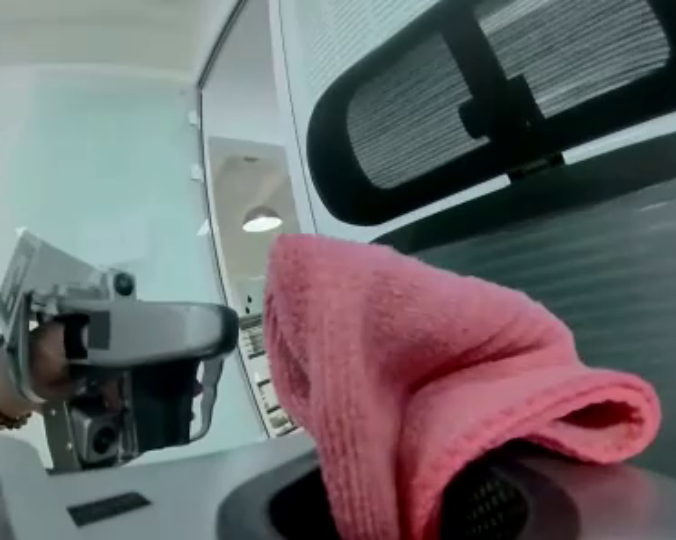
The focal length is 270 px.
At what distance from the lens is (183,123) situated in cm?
139.2

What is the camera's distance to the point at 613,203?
156mm

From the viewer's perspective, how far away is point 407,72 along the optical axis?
22.4cm

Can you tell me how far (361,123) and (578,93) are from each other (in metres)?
0.19

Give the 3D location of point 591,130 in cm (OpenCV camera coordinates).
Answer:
(17.9, -11.0, 13.7)

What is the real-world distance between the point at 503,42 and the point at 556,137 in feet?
0.29

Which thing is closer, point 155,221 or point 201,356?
point 201,356

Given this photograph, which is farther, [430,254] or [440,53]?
[430,254]

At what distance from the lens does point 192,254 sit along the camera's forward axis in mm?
1316

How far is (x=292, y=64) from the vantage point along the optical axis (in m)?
0.66

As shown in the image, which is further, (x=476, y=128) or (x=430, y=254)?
(x=430, y=254)

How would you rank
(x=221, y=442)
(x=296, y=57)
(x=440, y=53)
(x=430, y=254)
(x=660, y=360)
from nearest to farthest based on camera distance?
1. (x=660, y=360)
2. (x=440, y=53)
3. (x=430, y=254)
4. (x=296, y=57)
5. (x=221, y=442)

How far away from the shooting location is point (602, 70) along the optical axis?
10.9 cm

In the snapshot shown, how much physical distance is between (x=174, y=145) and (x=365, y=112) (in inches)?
59.08

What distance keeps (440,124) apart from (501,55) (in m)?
0.08

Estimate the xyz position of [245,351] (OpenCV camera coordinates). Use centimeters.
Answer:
(-47.4, 39.6, 136.2)

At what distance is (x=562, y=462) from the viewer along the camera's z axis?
1.94 inches

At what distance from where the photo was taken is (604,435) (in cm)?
4.6

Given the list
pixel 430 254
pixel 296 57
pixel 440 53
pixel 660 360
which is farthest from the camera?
pixel 296 57

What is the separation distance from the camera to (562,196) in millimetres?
193

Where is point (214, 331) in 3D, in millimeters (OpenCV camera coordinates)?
(-63, 30, 136)

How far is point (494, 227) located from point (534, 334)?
21.4 cm

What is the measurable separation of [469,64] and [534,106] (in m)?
0.07
